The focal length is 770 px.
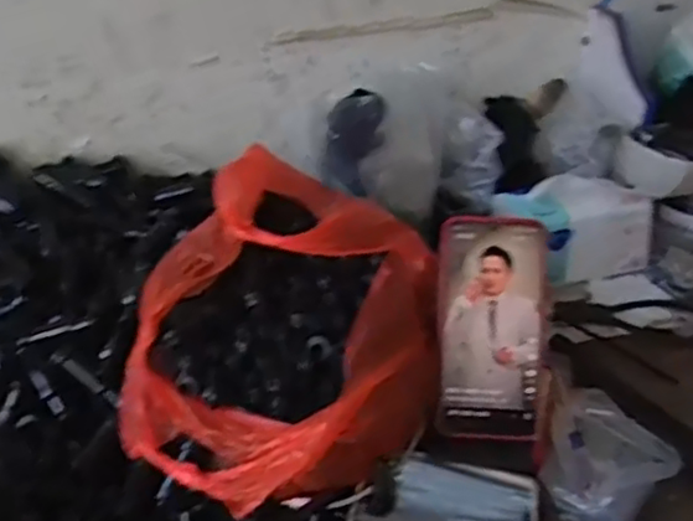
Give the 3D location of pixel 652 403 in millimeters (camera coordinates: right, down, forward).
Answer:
(282, 132, 701)

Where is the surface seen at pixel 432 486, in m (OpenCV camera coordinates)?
(0.064, 0.170, 0.576)

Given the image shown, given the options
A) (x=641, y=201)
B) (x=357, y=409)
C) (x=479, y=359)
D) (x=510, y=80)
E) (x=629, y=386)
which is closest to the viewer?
(x=357, y=409)

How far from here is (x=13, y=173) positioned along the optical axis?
2.472 feet

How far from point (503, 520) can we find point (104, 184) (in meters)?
0.486

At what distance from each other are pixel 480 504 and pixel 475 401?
7.5cm

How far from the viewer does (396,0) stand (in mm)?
816

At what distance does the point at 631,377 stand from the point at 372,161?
1.069ft

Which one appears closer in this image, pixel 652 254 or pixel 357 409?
pixel 357 409

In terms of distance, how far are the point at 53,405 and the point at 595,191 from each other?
0.553m

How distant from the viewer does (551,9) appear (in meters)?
0.891

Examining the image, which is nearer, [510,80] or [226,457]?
[226,457]

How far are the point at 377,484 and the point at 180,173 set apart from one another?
0.428 meters

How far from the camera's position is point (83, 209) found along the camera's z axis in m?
0.726

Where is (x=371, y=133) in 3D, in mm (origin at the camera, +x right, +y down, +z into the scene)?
(25, -126, 764)

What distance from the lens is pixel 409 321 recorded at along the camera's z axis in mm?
562

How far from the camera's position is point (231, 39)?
786mm

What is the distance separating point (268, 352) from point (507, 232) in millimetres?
202

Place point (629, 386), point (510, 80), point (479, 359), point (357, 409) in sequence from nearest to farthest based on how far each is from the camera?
1. point (357, 409)
2. point (479, 359)
3. point (629, 386)
4. point (510, 80)

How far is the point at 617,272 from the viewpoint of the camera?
820 mm

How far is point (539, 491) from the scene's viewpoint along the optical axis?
22.62 inches

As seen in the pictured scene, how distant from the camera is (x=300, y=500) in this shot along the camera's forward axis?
1.820 ft
